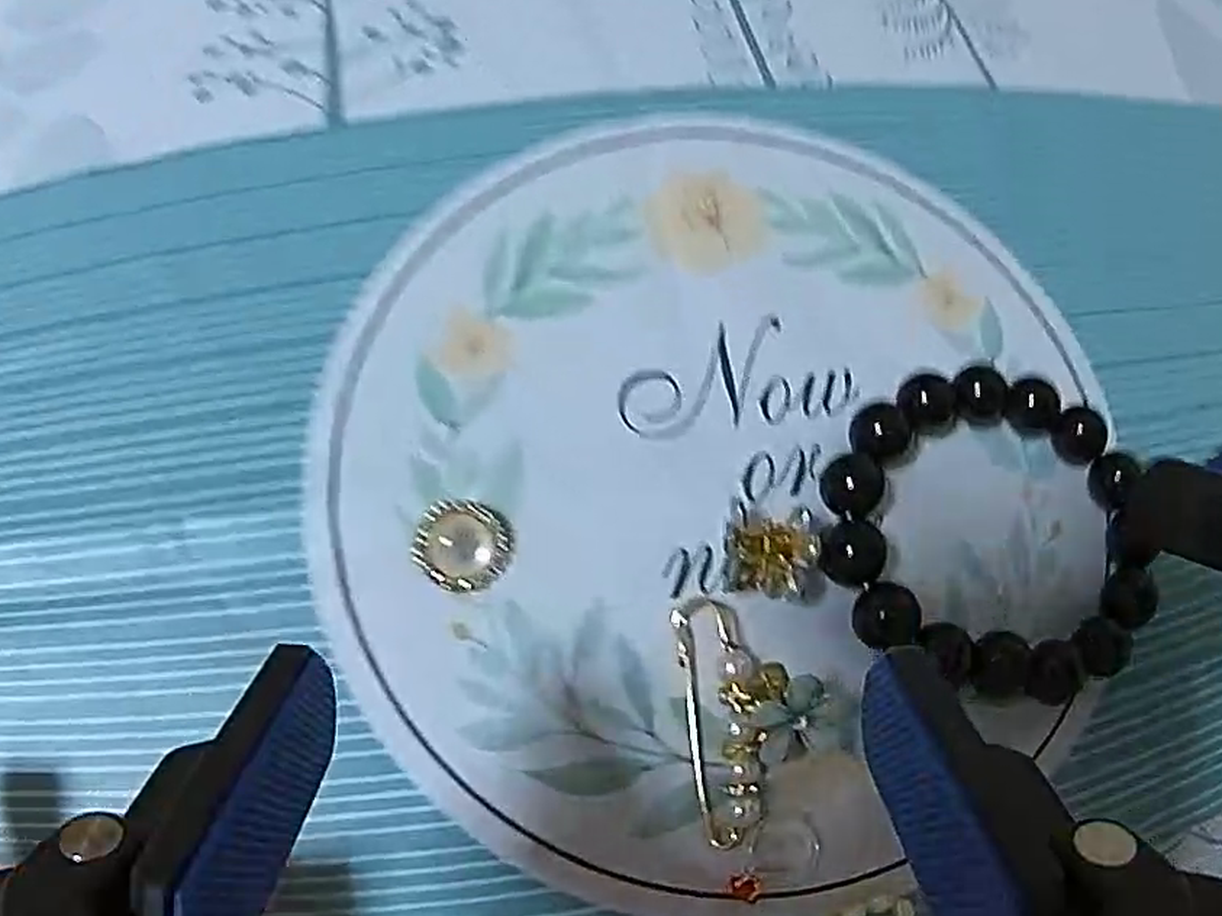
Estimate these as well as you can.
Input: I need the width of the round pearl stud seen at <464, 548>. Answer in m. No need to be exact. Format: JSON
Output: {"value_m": 0.02}
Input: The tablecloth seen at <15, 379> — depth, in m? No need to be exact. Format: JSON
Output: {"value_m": 0.20}
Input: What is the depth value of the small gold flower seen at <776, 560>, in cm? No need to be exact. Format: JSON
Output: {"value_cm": 19}
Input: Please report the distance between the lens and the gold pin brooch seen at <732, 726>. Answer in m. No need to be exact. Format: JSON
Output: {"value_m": 0.18}
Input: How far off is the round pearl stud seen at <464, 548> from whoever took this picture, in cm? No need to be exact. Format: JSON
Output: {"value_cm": 19}
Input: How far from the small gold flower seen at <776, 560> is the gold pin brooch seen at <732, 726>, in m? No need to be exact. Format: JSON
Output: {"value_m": 0.04}
